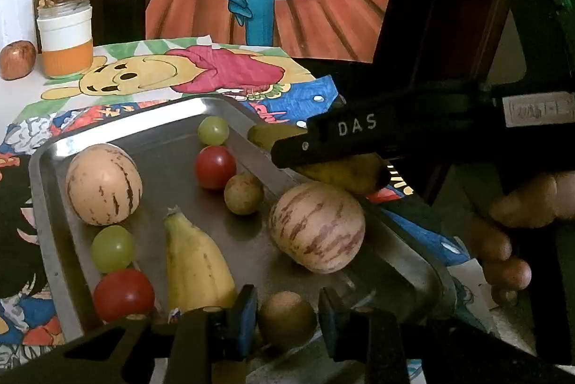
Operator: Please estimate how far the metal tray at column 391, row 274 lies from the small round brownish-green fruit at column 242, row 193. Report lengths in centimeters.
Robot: 10.7 centimeters
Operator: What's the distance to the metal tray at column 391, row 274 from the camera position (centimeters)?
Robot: 20.9 centimeters
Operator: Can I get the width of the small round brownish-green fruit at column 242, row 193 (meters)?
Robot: 0.026 meters
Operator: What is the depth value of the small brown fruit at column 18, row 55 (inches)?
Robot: 14.4 inches
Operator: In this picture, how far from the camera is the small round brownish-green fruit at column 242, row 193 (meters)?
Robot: 0.222 meters
